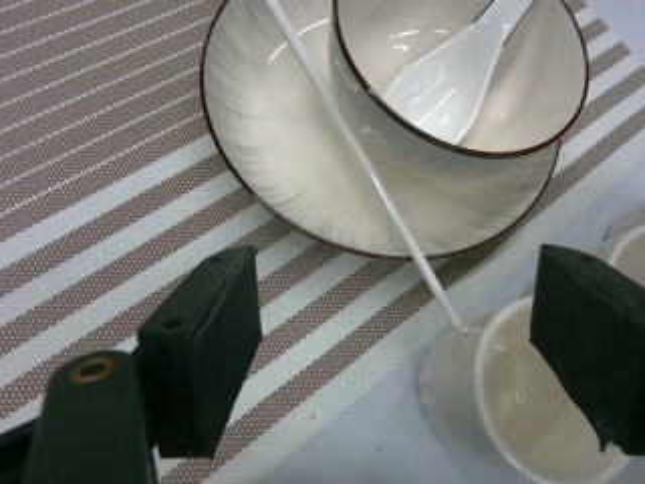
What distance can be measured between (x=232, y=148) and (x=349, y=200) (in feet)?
0.200

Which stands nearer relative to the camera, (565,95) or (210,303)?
(210,303)

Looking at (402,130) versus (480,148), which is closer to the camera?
(402,130)

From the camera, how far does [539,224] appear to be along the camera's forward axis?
23.5cm

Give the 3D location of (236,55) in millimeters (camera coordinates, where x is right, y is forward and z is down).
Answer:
(-43, 225, -95)

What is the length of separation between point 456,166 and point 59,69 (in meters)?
0.205

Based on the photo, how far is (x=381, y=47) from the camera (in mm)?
226

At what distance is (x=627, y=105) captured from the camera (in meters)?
0.269

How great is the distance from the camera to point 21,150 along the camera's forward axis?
8.58 inches

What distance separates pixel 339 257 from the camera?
0.715 feet

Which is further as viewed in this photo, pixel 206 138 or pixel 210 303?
pixel 206 138

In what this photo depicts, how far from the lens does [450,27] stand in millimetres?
219

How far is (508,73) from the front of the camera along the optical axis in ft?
0.712

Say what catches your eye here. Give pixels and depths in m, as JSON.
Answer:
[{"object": "cup", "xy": [521, 402], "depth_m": 0.204}, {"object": "white spoon", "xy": [450, 69], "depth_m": 0.205}, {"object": "chopstick", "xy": [359, 160], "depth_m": 0.193}]

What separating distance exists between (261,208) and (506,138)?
12.9 centimetres

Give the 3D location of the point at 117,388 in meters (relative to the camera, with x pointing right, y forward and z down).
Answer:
(-0.027, 0.061, 0.020)

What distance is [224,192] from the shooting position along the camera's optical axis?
22.2 centimetres

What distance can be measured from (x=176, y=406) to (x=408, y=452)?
15.8 centimetres
